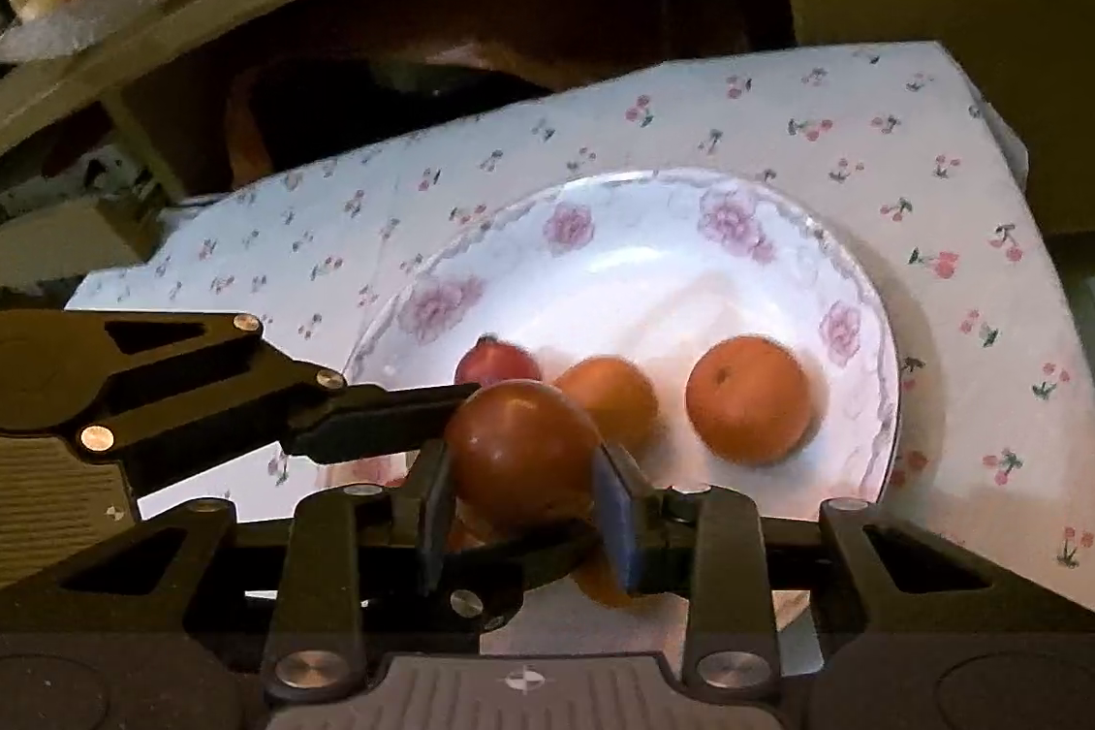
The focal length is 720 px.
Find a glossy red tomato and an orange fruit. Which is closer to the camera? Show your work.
Glossy red tomato: pixel (520, 443), depth: about 13.6 cm
Orange fruit: pixel (746, 391), depth: about 18.1 cm
Comparison: 13.6 < 18.1
Closer to the camera: glossy red tomato
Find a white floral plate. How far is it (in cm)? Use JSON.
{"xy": [644, 269], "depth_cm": 25.2}
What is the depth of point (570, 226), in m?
0.264
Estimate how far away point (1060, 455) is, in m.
0.160
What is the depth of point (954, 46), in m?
0.283
